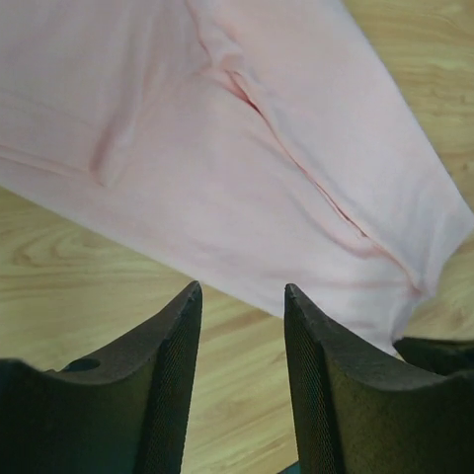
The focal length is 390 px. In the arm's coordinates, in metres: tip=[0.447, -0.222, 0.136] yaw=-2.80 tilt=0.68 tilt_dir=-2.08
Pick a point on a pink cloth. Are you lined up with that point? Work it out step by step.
Pink cloth: at (236, 138)
Going straight down, the gripper lands at: (144, 203)
Offset right in the picture: about 0.070 m
Offset up in the picture: about 0.033 m
Picture right, in the arm's axes = (cos(yaw), sin(yaw)) = (cos(-2.80), sin(-2.80)) = (-0.942, -0.335)
Picture up, in the arm's axes = (-sin(yaw), cos(yaw)) = (0.335, -0.942)
Move = offset right * picture right + offset up * picture up = 0.070 * (-0.942, -0.335) + 0.033 * (0.335, -0.942) = (-0.055, -0.055) m
Goal = tip + move = (0.447, -0.222) + (-0.055, -0.055) = (0.392, -0.277) m
Distance to move = sqrt((-0.055)^2 + (-0.055)^2) = 0.078 m
Lined up (within 0.02 m)? 0.078 >= 0.02, so no
